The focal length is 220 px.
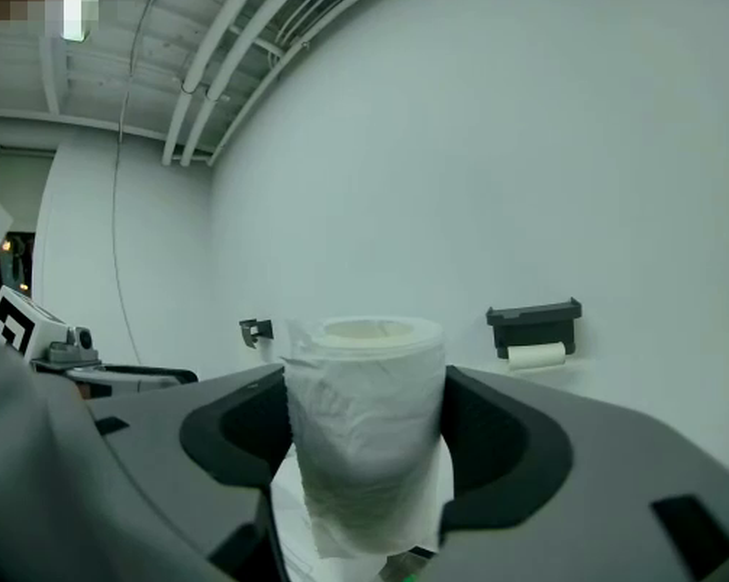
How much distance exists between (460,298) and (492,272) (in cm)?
10.2

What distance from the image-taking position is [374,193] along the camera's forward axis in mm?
649

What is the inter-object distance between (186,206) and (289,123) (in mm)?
1571

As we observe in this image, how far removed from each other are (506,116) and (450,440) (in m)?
0.656

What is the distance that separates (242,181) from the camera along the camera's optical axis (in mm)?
1308

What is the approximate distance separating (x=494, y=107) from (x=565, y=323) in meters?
0.550

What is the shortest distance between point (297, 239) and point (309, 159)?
0.361 metres

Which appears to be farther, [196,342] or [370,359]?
[196,342]

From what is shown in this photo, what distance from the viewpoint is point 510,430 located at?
0.048 metres

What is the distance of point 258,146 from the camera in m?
1.162

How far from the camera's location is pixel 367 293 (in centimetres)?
70.4

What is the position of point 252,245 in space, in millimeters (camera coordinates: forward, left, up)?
(1210, 669, 258)

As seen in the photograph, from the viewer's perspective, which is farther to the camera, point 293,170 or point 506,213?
point 293,170

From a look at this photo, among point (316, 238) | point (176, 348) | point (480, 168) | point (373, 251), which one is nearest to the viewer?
point (480, 168)

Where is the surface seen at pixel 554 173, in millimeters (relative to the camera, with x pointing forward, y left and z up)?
(345, -425, 249)

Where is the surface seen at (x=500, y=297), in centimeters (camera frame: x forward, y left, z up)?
(46.3, -31.7, -2.3)

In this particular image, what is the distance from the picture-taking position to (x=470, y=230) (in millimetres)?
487

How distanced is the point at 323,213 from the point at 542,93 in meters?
0.799

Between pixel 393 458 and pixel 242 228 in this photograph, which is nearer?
pixel 393 458

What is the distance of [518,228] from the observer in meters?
0.418

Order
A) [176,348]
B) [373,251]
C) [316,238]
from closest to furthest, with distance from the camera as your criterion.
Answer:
[373,251]
[316,238]
[176,348]

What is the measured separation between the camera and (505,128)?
15.26 inches

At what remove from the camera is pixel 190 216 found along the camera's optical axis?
69.00 inches
